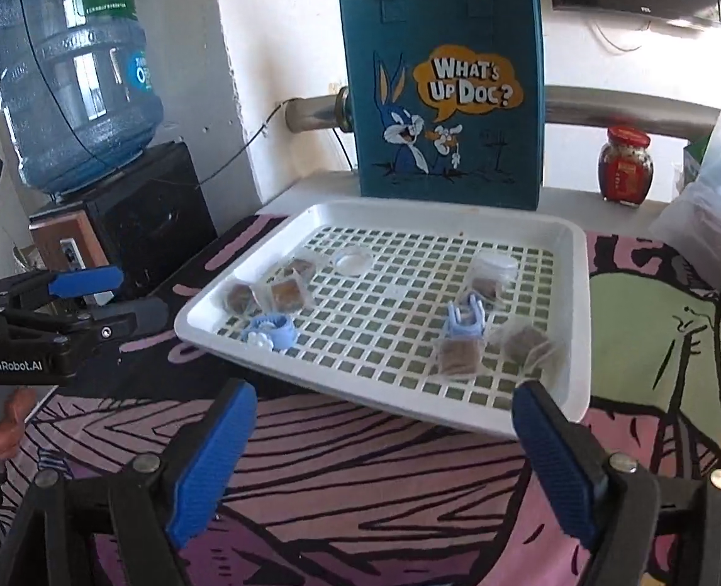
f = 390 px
Input: Is the surface at (553,581) at less than 30 cm from the camera?
Output: yes
Input: What depth would a depth sensor at the camera report for the surface at (603,216)?
Output: 42.0 cm
Input: Next, the distance between the surface at (327,284) and the surface at (553,581).
Output: 30.0 cm
